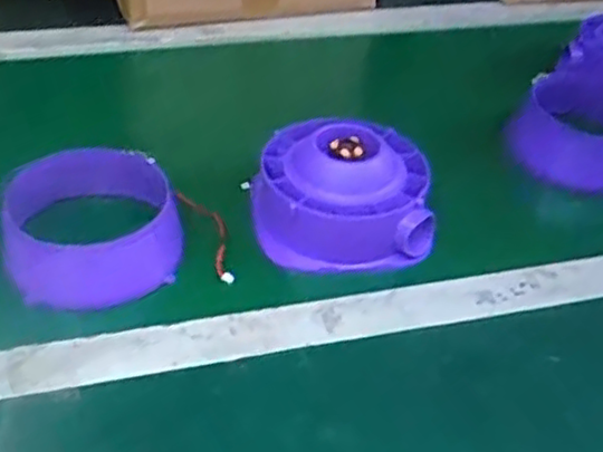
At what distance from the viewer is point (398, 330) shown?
1.663ft

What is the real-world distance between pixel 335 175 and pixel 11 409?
0.882ft

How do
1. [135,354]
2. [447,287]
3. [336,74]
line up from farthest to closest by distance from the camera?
1. [336,74]
2. [447,287]
3. [135,354]

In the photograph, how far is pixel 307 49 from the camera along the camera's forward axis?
2.897ft

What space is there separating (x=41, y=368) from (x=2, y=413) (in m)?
0.035

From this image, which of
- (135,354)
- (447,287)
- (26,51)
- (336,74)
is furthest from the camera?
(336,74)

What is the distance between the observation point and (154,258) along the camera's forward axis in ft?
1.774

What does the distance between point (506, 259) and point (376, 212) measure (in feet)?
0.971

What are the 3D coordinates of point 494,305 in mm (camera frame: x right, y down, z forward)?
(134, 55, 537)

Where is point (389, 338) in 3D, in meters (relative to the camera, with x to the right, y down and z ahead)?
(0.058, 0.074, 0.506)

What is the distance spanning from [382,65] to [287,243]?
32.8 cm

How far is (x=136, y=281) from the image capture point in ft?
1.760

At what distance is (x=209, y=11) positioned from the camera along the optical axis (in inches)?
32.97

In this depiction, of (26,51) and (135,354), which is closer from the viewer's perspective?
(135,354)

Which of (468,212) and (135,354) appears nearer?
(135,354)

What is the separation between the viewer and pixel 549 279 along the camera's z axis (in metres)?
0.561

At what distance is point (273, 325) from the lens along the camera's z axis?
509mm

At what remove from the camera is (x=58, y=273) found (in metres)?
0.531

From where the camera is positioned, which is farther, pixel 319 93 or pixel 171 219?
pixel 319 93

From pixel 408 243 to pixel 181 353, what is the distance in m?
0.191

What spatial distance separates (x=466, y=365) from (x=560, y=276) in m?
0.101

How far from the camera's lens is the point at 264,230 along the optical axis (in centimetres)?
59.1

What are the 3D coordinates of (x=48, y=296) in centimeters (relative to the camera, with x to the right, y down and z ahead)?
(-17.5, 4.9, 53.1)
